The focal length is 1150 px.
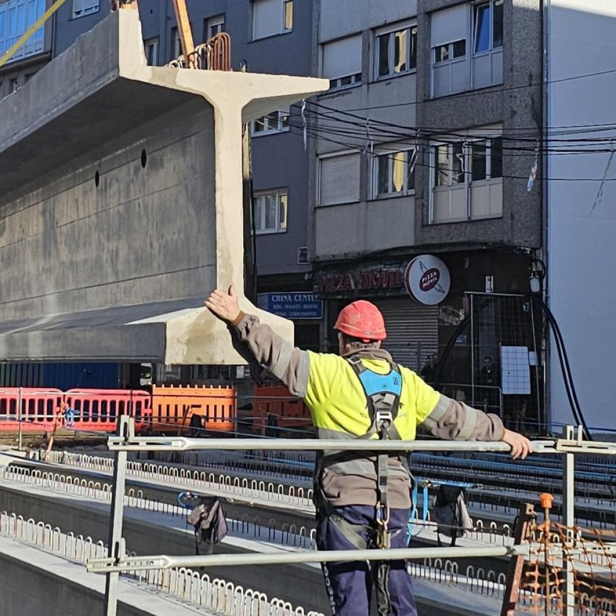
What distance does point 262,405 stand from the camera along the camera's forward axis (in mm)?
23938

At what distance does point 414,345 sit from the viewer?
28766 mm

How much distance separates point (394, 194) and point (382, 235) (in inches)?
43.5

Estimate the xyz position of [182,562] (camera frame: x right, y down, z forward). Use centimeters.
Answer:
(-52, 105, 473)

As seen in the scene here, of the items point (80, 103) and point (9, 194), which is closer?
point (80, 103)

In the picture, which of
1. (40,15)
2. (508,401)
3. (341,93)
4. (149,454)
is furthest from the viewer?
(40,15)

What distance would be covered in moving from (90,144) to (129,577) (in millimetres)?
3874

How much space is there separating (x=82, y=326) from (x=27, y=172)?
96.0 inches

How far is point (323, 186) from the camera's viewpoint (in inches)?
1244

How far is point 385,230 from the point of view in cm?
2953

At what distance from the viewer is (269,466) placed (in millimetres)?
17828

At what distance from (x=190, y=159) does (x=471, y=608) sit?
3.90 metres

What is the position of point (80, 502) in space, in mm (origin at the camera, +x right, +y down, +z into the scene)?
(-2613, 2230, 13258)

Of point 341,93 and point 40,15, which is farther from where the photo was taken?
point 40,15

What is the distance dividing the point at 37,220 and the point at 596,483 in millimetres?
7631

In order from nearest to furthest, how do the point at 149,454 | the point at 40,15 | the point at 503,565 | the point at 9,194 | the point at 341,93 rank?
the point at 503,565, the point at 9,194, the point at 149,454, the point at 341,93, the point at 40,15

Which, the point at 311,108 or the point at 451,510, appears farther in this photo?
the point at 311,108

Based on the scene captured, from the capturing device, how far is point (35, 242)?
12.4 m

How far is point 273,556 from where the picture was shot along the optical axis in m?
4.99

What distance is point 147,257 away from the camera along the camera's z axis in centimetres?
970

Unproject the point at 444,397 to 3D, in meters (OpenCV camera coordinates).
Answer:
(0.67, 0.44, 5.66)

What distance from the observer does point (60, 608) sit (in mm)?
8367

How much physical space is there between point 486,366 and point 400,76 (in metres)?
8.54
